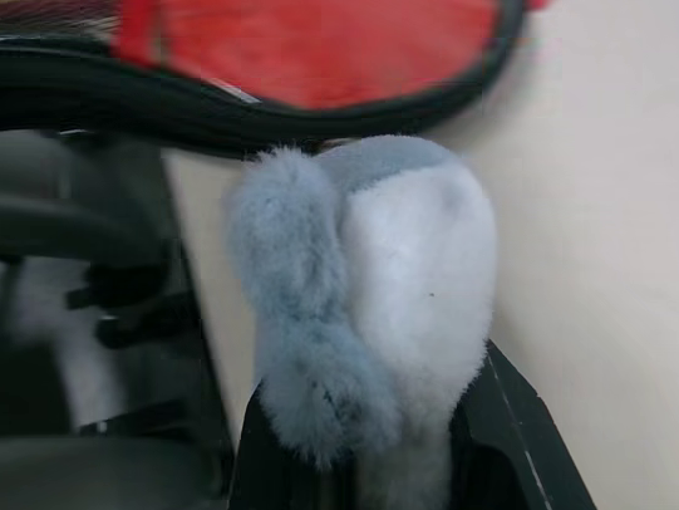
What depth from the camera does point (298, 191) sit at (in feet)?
0.212

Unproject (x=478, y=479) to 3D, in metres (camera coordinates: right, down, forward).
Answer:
(0.018, 0.029, 0.064)

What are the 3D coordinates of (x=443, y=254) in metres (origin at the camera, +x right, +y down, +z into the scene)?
(0.014, 0.000, 0.067)

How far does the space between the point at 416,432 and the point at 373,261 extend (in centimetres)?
2.3

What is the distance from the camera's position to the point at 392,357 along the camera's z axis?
0.207ft

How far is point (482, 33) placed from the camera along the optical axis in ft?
0.691

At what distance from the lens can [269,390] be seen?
6.2cm

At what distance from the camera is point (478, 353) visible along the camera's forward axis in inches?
2.75

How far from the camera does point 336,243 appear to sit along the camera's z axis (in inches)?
2.53

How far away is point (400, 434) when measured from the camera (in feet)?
0.205

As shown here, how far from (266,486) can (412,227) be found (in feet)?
0.121

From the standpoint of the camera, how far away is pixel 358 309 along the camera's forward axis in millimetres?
64

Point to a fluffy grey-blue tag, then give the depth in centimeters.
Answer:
[372, 270], 6.4 centimeters

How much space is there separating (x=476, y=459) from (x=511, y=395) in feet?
0.036
